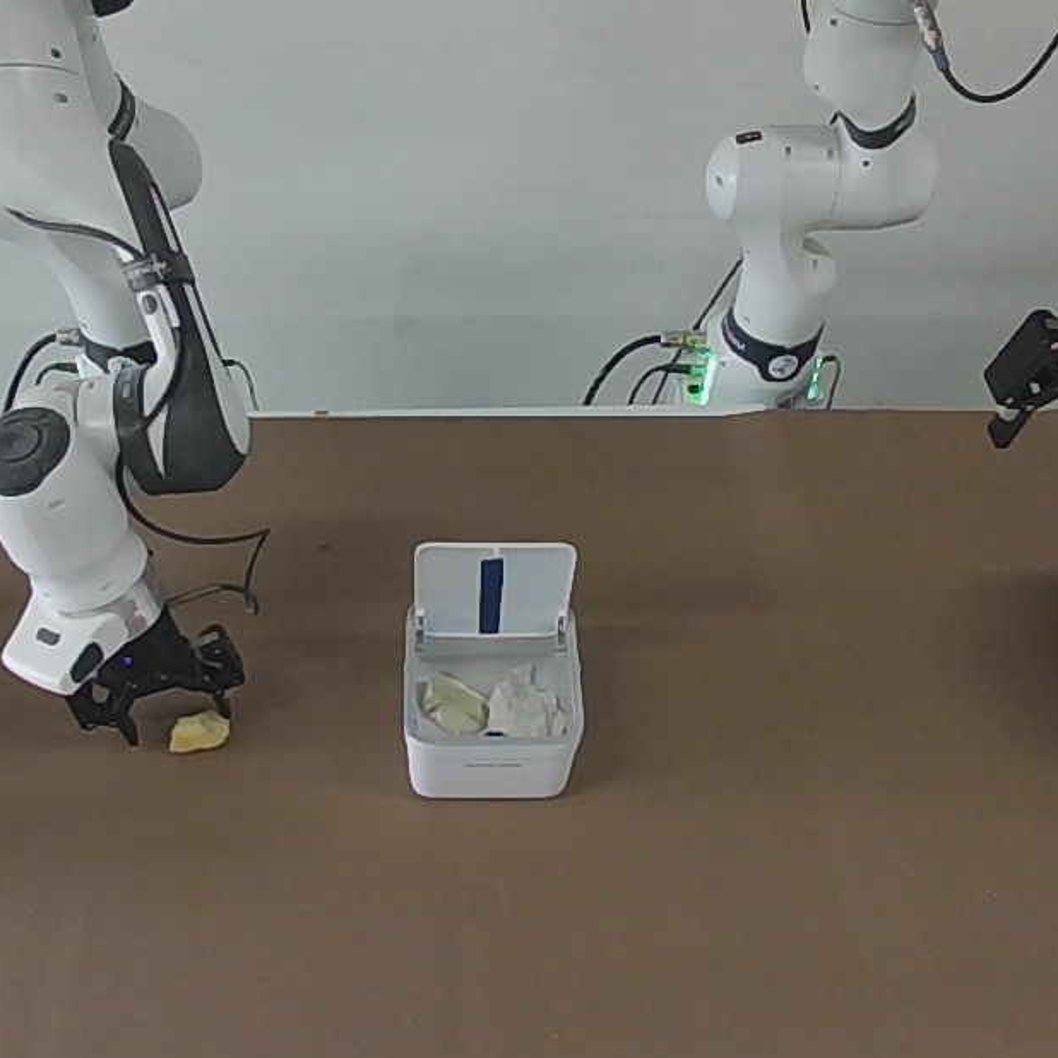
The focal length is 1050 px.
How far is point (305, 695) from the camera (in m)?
1.02
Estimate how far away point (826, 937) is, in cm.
88.7
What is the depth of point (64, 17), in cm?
74.3
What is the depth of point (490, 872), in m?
0.92
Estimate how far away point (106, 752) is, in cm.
97.6
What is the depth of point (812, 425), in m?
1.24
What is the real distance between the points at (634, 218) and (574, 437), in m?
0.72
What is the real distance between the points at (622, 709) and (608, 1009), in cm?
28.4
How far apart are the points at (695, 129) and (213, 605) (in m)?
1.11
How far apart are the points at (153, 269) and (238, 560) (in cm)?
39.8
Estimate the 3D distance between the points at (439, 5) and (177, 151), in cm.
57.6
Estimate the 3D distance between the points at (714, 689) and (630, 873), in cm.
21.4
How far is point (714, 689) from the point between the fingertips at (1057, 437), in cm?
39.4
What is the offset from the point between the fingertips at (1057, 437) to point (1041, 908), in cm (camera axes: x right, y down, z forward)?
8.6, 37.5, 17.5
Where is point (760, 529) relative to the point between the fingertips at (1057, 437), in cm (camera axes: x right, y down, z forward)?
-8.6, 2.9, 42.0
